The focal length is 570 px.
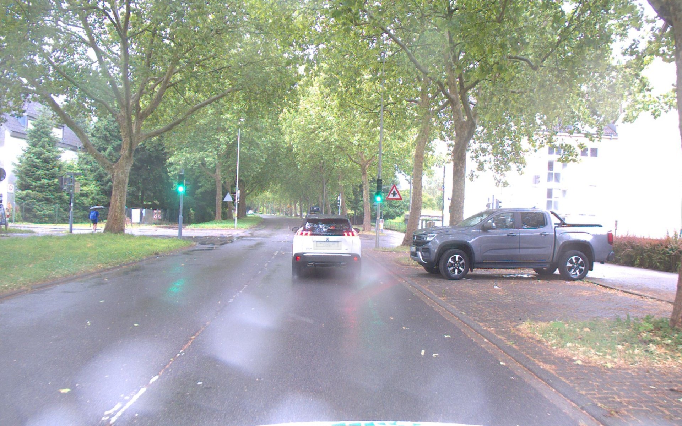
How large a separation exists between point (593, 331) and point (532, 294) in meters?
4.49

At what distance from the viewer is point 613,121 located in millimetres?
20113

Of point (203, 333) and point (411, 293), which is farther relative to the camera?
point (411, 293)

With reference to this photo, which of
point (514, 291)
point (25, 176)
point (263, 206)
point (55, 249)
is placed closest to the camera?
point (514, 291)

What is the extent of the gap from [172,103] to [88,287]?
26893 mm

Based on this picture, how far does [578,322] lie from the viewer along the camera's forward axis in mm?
8139

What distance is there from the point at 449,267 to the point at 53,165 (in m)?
43.4

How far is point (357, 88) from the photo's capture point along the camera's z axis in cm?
3049

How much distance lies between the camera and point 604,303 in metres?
10.8

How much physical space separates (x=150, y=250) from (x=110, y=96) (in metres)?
13.1

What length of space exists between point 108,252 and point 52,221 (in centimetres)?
3589

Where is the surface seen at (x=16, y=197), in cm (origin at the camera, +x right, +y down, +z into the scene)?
(-2848, -96, 4948)

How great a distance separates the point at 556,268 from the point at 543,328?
957 cm

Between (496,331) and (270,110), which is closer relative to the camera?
(496,331)

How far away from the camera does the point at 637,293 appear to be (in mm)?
12269

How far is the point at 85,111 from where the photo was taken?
109 ft

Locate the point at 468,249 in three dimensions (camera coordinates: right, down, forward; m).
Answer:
(3.18, 1.00, 14.96)

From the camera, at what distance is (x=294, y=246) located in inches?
550

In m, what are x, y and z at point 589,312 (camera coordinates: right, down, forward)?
(4.05, 1.64, 9.55)

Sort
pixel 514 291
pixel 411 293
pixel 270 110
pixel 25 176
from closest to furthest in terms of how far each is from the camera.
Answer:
pixel 411 293
pixel 514 291
pixel 270 110
pixel 25 176

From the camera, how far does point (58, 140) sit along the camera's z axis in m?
48.8

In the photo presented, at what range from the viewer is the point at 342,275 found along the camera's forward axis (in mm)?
13940
